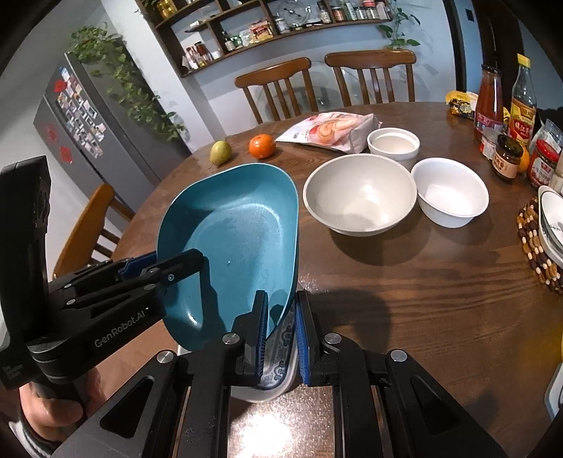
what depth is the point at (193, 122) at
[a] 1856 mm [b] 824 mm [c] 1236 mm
c
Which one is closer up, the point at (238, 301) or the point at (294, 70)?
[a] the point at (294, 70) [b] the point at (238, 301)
b
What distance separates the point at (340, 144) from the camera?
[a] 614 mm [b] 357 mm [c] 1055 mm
b
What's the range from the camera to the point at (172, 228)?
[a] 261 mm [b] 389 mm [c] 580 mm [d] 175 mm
d
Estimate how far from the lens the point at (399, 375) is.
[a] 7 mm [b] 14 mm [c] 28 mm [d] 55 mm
d
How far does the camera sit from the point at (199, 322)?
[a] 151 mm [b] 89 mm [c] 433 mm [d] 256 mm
a
